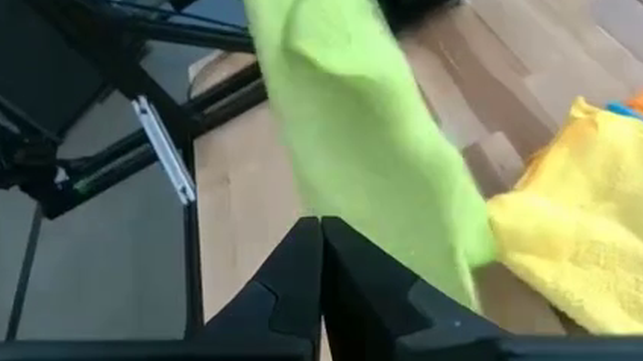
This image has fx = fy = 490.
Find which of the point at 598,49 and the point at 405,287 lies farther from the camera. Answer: The point at 598,49.
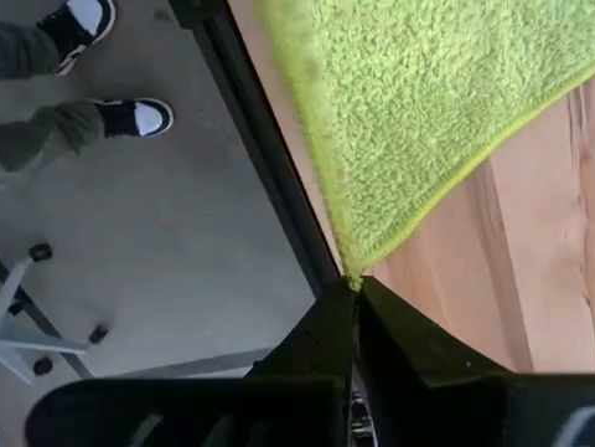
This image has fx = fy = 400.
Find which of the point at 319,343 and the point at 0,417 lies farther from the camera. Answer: The point at 0,417.
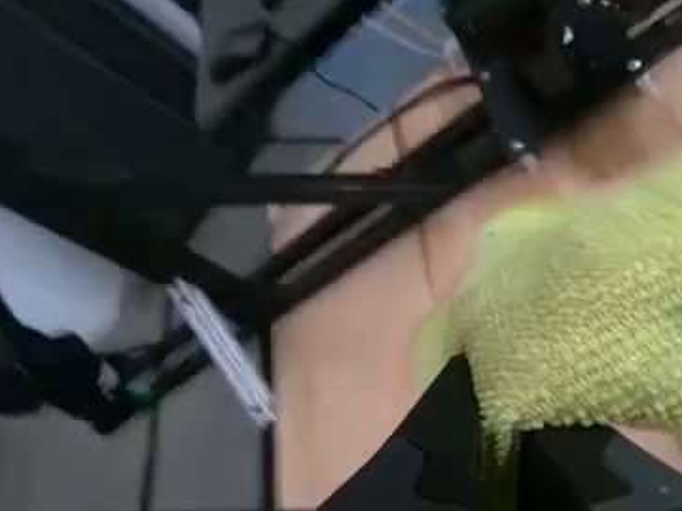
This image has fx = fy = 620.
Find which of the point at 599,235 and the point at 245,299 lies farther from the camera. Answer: The point at 245,299.
